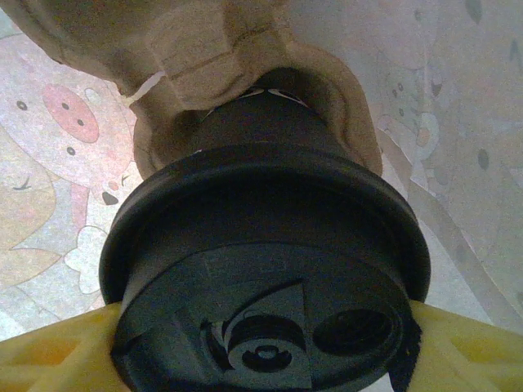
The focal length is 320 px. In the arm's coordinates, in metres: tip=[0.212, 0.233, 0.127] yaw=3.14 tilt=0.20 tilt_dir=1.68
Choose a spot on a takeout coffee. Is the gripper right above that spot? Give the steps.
Takeout coffee: at (261, 269)
Where the gripper would land: (262, 318)
Gap right in the picture ≈ -0.001 m
Gap up in the picture ≈ 0.036 m
Picture right, in the arm's axes = (cos(yaw), sin(yaw)) = (cos(3.14), sin(3.14)) = (-1.000, 0.002)
Picture up, in the arm's axes = (-sin(yaw), cos(yaw)) = (-0.002, -1.000)
Move = gap right × picture right + gap up × picture up = -0.001 × (-1.000, 0.002) + 0.036 × (-0.002, -1.000) = (0.001, -0.036) m
Target = tip + move = (0.212, 0.233) + (0.001, -0.036) = (0.213, 0.197) m
Distance to move = √(0.001² + (-0.036)²) = 0.036 m
Lined up (within 0.02 m)? 0.036 ≥ 0.02, so no
